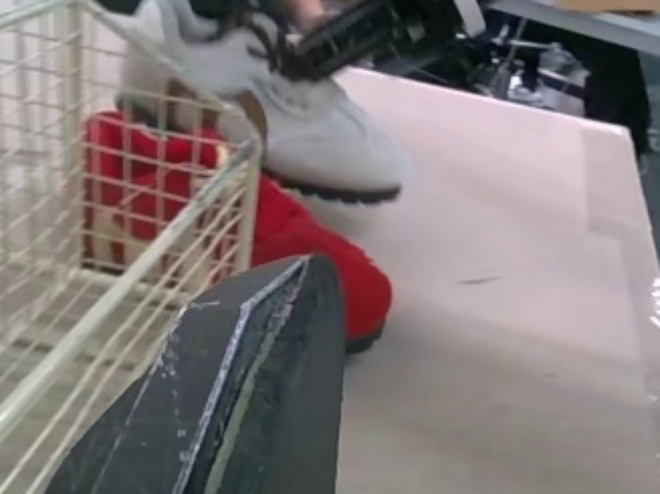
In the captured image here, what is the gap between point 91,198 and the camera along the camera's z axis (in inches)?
14.30

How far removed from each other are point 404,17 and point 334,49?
0.041 metres

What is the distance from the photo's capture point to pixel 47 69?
29.7 centimetres

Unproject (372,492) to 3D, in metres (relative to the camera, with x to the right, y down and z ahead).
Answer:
(0.016, 0.090, 0.296)

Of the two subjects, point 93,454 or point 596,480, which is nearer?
point 93,454

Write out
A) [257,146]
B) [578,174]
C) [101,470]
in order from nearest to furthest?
[101,470] < [257,146] < [578,174]

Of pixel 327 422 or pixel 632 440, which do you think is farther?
pixel 632 440

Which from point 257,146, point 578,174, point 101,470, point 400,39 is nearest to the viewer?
point 101,470

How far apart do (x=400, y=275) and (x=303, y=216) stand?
0.079 m

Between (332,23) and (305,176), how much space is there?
82mm

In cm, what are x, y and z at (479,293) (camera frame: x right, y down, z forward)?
(8.0, 2.4, 41.9)

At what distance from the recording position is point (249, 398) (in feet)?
0.220

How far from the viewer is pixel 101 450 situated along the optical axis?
66 mm

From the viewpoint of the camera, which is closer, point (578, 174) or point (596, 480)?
point (596, 480)

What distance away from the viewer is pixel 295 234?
0.357 metres

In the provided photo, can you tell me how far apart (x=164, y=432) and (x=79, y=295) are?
318 mm

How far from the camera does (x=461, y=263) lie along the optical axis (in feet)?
1.445

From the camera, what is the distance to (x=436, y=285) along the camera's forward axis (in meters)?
0.420

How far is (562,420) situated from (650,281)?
14.9cm

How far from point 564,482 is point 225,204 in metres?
0.170

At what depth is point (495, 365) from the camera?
370 mm

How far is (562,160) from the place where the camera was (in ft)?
1.925

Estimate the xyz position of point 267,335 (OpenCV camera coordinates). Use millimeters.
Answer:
(-5, 8, 74)
